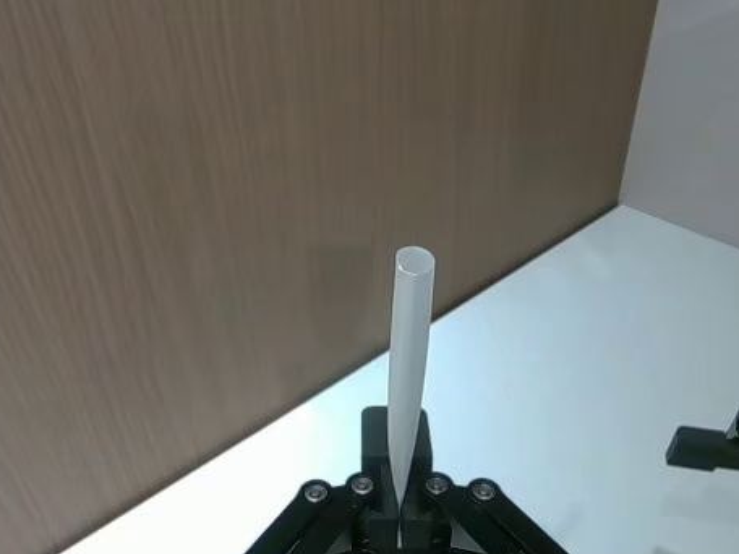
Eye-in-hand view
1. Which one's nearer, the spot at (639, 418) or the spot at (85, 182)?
The spot at (85, 182)
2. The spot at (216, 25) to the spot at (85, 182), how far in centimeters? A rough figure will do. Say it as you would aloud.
Eleven centimetres
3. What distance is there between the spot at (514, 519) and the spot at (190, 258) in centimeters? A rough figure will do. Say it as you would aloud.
Twenty-nine centimetres
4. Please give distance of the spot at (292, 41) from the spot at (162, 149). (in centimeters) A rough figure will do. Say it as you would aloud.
Ten centimetres
